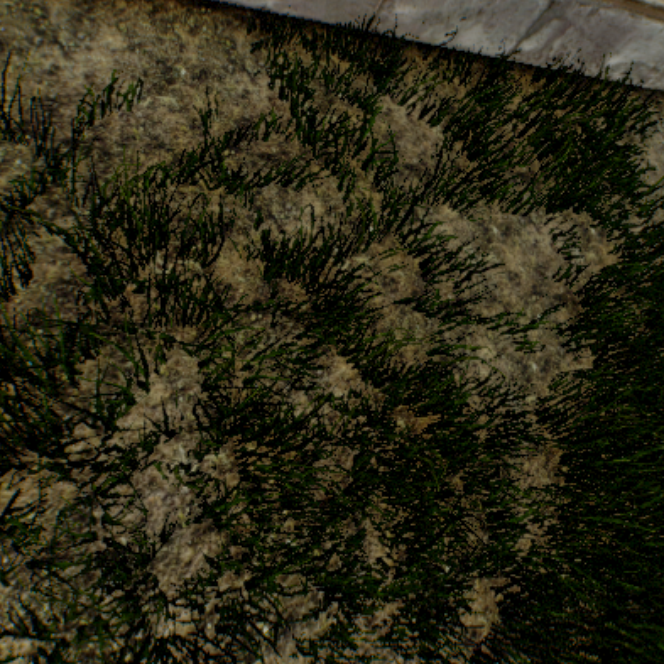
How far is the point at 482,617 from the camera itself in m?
2.86

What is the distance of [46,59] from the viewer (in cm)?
292

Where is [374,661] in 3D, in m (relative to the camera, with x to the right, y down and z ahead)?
(0.21, 1.58, 2.60)

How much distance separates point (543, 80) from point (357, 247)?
9.06 ft

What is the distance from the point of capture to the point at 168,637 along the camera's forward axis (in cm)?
229

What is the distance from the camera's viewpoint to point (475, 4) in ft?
11.6

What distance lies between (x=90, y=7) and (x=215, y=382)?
228cm

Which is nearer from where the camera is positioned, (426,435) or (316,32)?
(426,435)

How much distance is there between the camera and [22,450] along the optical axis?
2.37 meters

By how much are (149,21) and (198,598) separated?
312 cm

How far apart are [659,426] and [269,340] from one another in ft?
8.87

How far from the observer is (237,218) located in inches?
120

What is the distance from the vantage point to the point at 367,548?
2.76 m

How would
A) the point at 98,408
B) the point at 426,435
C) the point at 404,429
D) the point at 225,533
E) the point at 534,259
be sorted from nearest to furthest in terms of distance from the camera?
the point at 98,408
the point at 225,533
the point at 404,429
the point at 426,435
the point at 534,259

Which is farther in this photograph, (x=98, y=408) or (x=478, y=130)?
(x=478, y=130)

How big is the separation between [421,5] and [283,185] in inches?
62.0

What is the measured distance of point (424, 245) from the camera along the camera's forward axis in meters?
3.14

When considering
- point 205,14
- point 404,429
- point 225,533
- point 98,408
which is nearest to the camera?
point 98,408

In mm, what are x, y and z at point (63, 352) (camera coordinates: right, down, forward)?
(-1046, 79, 2219)

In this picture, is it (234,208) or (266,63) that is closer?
(234,208)

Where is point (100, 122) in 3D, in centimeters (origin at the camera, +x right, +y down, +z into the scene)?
(-120, -110, 293)

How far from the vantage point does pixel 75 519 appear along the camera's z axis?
236 centimetres

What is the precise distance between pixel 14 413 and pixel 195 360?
0.83 m
